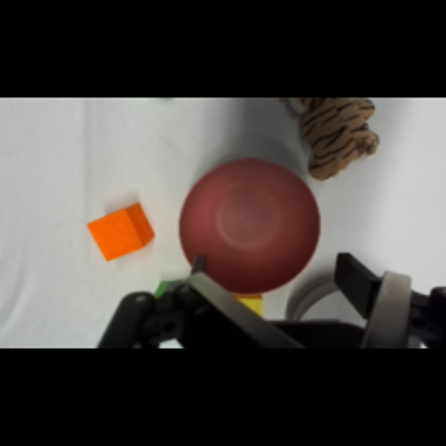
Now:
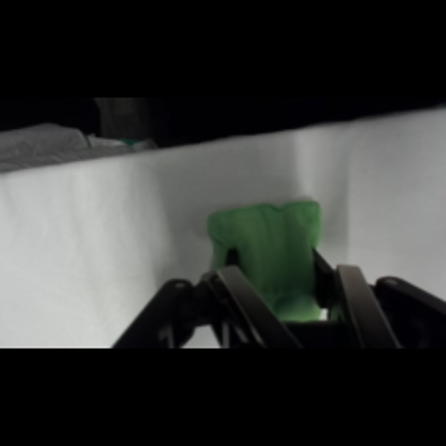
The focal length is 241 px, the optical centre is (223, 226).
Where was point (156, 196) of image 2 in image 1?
out of view
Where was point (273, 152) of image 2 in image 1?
out of view
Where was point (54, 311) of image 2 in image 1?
out of view
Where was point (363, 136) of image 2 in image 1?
out of view
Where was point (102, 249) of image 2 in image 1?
out of view
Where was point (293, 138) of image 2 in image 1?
out of view
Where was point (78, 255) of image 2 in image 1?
out of view
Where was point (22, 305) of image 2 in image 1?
out of view
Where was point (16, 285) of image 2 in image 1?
out of view
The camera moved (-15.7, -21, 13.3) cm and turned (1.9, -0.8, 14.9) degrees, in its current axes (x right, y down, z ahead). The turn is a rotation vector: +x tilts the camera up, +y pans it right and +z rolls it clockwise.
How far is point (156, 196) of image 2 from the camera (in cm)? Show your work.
In image 1: out of view, so can't triangulate
Estimated depth ~ 16.7 cm
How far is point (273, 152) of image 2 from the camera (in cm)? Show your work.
In image 1: out of view, so can't triangulate
Estimated depth ~ 16.4 cm
